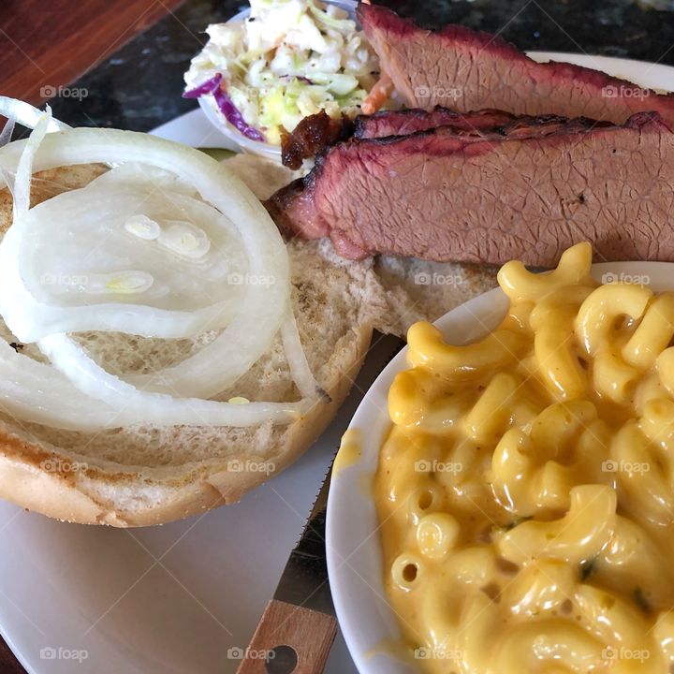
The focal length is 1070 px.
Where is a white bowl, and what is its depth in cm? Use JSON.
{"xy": [234, 131], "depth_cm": 36.7}
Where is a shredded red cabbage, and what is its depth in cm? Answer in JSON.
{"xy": [235, 115], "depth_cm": 36.7}
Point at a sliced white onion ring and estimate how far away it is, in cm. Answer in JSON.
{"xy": [215, 193], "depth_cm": 30.9}
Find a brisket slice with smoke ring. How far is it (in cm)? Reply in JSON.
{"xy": [525, 196], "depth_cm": 31.3}
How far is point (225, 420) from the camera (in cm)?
29.0
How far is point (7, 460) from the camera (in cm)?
27.7
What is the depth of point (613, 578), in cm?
23.8
